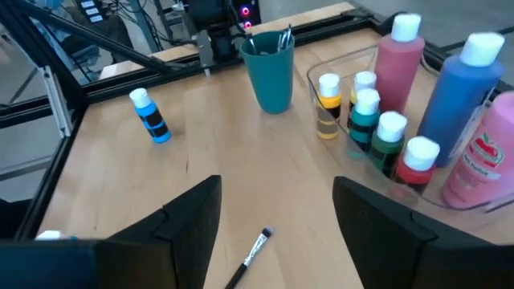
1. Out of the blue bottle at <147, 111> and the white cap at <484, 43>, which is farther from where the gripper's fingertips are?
The blue bottle
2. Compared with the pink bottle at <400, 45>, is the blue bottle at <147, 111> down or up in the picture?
Down
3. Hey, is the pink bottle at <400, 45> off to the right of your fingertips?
Yes
